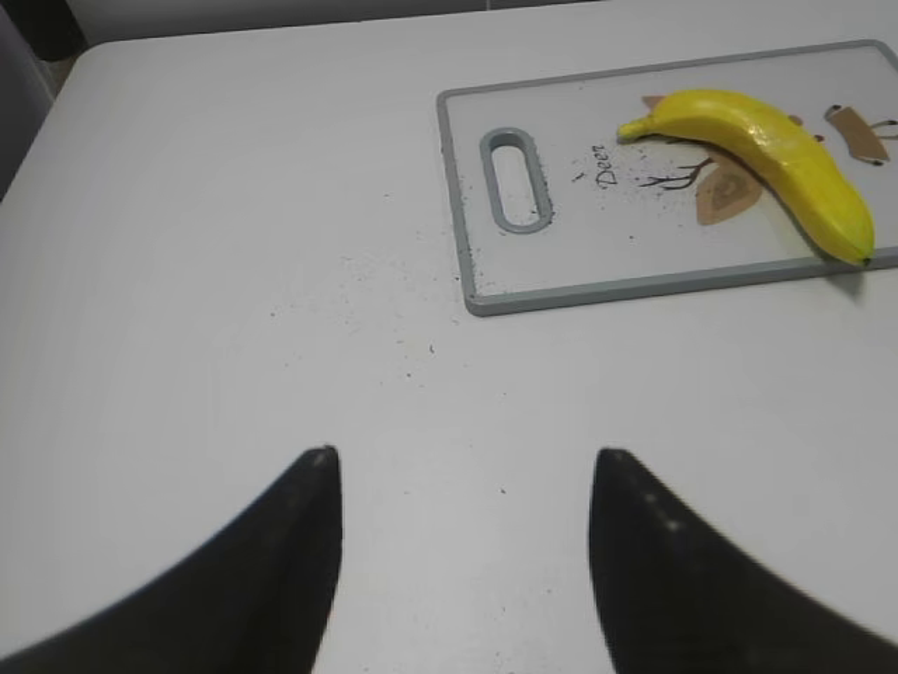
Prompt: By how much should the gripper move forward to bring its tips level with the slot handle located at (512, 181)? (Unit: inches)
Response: approx. 15.3 inches

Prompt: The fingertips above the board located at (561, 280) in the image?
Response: no

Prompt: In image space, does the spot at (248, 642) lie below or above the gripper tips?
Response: below

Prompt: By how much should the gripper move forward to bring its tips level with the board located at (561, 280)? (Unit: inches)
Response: approx. 12.1 inches

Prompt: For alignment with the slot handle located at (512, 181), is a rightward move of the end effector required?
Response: yes

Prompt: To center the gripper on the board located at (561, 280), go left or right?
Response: right

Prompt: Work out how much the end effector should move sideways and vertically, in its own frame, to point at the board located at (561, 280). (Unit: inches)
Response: 2.6 inches right, then 2.3 inches down

